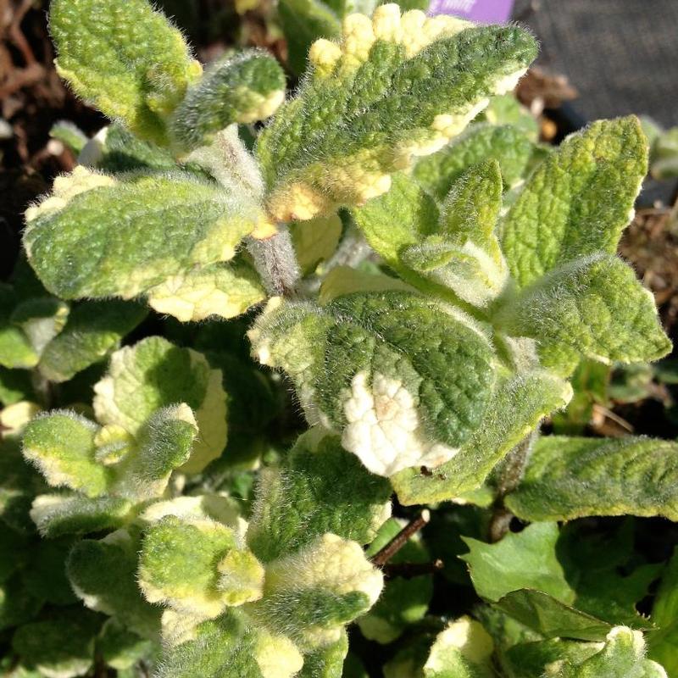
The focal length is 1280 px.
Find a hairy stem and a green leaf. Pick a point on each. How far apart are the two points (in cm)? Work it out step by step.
Hairy stem: at (276, 263), depth ≈ 21.3 cm
Green leaf: at (381, 106), depth ≈ 18.8 cm
Offset across the image ≈ 2.7 cm
Depth offset = 21.3 - 18.8 = 2.5 cm
Distance = sqrt(offset across the image^2 + depth offset^2) = sqrt(2.7^2 + 2.5^2) = 3.7 cm
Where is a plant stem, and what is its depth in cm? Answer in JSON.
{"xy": [509, 485], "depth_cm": 23.0}
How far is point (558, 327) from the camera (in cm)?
19.1
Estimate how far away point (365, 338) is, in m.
0.194
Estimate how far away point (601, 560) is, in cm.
23.6
